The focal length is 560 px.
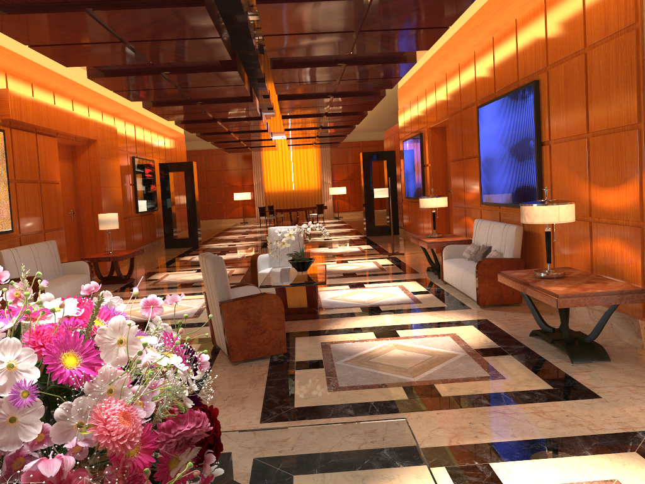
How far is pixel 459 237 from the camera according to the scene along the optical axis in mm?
8812

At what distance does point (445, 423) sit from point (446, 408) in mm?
231

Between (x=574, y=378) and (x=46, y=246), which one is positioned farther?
(x=46, y=246)

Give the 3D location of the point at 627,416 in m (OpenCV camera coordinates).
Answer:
(1.88, 1.21, 3.44)

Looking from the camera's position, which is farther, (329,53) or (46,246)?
(46,246)

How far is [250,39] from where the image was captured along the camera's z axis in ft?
31.9

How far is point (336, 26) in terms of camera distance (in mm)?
6179

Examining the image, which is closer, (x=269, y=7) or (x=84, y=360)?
(x=84, y=360)

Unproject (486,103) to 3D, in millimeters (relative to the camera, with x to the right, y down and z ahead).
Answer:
(2304, -1628, 7836)

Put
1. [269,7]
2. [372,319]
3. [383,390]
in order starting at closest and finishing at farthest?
1. [383,390]
2. [269,7]
3. [372,319]

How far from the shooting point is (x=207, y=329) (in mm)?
6251

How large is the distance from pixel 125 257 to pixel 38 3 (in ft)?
17.6

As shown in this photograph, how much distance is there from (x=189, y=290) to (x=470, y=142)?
5.04 meters

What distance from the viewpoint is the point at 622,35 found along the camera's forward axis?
4.66 meters

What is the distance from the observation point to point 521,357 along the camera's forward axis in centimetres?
468

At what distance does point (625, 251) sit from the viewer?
4.79m

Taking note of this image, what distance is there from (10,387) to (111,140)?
12250mm

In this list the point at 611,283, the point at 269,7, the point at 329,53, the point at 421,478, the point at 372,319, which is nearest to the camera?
the point at 421,478

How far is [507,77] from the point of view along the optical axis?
7184 mm

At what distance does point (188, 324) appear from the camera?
6.55 metres

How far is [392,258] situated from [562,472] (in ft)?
28.0

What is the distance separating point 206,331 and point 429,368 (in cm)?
272

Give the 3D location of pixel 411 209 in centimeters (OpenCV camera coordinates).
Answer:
(220, -25, 1376)
